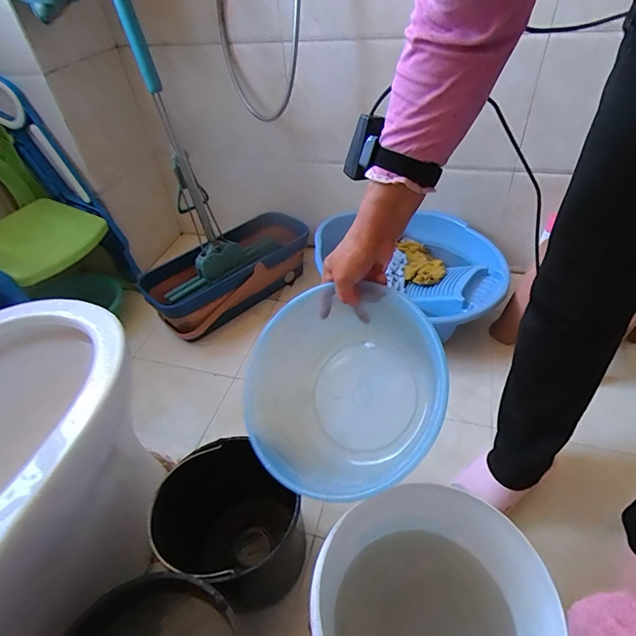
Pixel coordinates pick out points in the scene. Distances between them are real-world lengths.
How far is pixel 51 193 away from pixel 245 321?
64.3cm

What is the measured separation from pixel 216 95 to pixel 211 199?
0.868ft

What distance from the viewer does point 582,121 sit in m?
0.90

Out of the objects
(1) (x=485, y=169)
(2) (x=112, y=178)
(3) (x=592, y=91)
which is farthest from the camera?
(2) (x=112, y=178)

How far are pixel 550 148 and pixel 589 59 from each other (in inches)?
6.93

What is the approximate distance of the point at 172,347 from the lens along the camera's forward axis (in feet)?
3.63

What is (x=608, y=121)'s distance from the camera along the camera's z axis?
1.496 feet

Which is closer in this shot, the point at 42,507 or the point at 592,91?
the point at 42,507

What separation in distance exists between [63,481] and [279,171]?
1.02m

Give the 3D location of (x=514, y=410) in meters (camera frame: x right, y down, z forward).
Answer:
(0.313, 0.147, 0.658)

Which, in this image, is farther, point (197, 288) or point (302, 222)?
point (302, 222)

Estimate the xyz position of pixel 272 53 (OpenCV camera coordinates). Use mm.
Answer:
(-118, -680, 1065)

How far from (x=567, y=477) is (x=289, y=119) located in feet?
3.74

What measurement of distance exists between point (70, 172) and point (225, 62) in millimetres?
551

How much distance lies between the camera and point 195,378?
1.01 metres

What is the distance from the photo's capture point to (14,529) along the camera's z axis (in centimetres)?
40.2

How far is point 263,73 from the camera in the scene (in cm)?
109.0

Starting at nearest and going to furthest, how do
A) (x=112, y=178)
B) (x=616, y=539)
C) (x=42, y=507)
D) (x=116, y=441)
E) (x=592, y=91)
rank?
(x=42, y=507), (x=116, y=441), (x=616, y=539), (x=592, y=91), (x=112, y=178)

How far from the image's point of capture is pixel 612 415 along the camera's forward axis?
88.9 cm

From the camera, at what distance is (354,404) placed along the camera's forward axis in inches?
22.96

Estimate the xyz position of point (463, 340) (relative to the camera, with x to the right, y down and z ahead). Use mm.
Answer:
(373, 57, 1058)

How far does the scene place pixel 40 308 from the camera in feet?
2.10

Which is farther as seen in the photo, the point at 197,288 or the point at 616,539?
the point at 197,288
